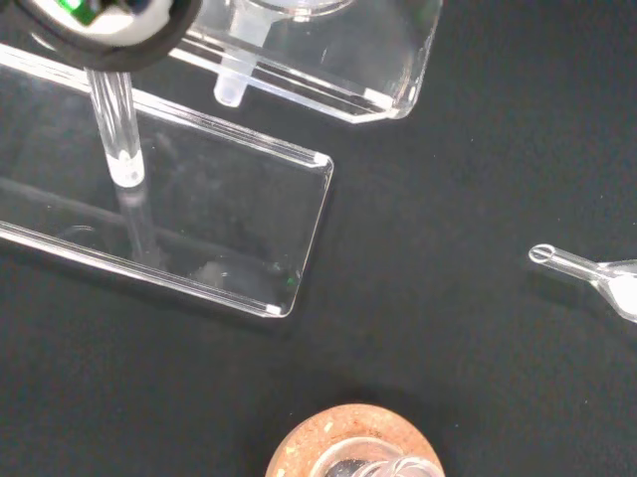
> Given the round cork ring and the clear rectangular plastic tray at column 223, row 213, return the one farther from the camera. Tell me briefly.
Looks like the clear rectangular plastic tray.
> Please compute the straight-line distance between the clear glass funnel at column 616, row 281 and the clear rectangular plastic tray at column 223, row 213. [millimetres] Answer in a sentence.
I get 223 millimeters.
